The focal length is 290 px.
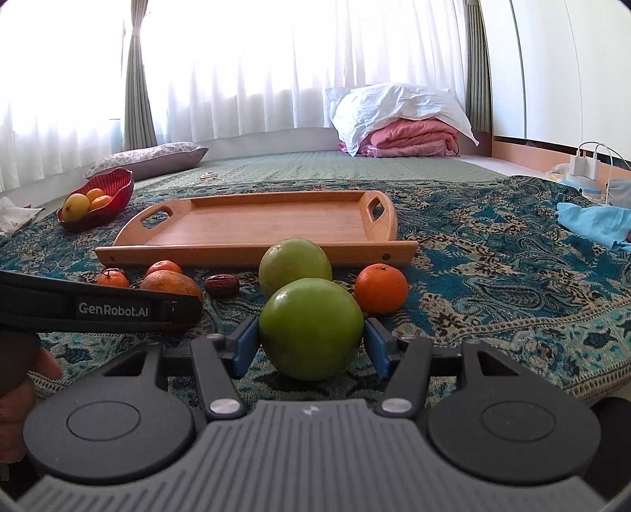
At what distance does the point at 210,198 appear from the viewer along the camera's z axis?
520 millimetres

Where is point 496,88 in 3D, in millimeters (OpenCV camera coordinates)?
(1054, -939, 1259)

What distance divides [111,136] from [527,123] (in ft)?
7.672

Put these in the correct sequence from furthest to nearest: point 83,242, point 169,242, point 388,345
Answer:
point 83,242, point 169,242, point 388,345

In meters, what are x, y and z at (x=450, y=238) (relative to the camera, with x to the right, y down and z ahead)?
(0.167, -0.016, 0.330)

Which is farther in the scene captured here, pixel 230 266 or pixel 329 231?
pixel 329 231

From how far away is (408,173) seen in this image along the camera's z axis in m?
0.871

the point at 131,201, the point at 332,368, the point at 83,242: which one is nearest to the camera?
the point at 332,368

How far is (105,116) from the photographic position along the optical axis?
1.329 metres

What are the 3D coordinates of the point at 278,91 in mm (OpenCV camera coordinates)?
(-209, -975, 1592)

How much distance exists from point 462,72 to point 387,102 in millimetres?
696

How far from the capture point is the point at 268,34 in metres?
1.428

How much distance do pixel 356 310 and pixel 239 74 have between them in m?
1.865

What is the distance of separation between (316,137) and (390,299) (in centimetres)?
168.2

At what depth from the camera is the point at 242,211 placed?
469 mm

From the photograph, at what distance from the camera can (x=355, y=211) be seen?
44.2cm

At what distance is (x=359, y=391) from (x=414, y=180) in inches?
26.44

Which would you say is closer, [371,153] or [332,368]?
[332,368]

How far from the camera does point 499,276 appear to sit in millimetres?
238

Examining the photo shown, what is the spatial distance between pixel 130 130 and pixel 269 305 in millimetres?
1936

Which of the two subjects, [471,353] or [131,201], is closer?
[471,353]

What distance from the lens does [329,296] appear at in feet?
0.412

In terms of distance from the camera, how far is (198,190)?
73.3cm
